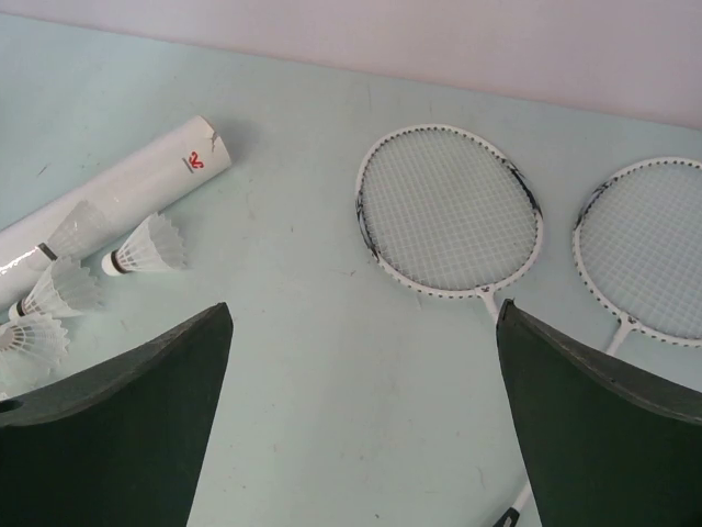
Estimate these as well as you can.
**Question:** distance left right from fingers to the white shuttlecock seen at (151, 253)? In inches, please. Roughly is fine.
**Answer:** Probably 8 inches to the left.

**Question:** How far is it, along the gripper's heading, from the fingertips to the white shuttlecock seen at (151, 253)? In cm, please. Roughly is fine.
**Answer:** Roughly 22 centimeters.

